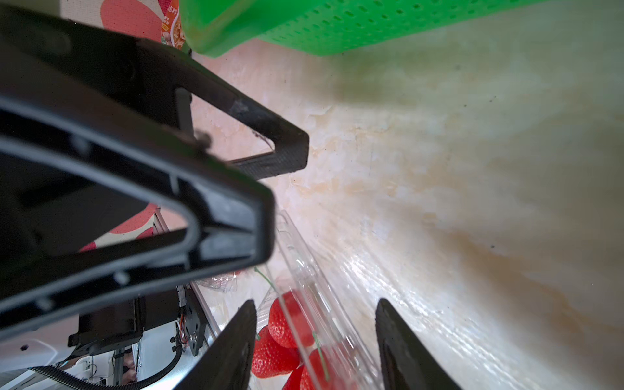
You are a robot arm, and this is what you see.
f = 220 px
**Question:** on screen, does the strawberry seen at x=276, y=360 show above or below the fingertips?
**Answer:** In the photo, the strawberry seen at x=276, y=360 is below the fingertips.

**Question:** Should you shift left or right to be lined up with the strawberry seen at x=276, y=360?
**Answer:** Left, no doubt.

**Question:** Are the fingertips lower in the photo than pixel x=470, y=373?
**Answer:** No.

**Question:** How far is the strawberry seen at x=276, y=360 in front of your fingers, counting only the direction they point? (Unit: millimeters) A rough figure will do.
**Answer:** The strawberry seen at x=276, y=360: 36 mm.

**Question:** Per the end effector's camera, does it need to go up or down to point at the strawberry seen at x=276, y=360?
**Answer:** Looks like down.

